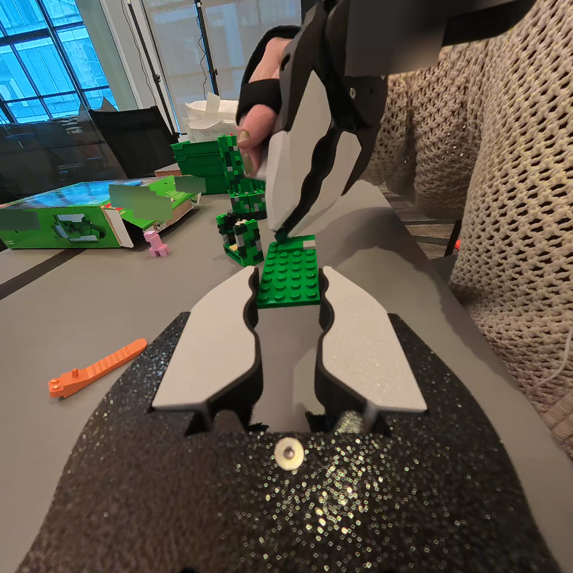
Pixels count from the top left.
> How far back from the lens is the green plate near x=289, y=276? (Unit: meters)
0.134 m.
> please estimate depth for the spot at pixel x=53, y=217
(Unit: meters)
0.410 m.
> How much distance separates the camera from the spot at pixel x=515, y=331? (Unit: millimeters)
179 mm.
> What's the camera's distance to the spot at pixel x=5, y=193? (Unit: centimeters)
285.5 cm.
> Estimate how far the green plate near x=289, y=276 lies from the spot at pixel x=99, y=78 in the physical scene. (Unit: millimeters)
5238 mm.
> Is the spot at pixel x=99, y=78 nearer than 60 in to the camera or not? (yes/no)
No.
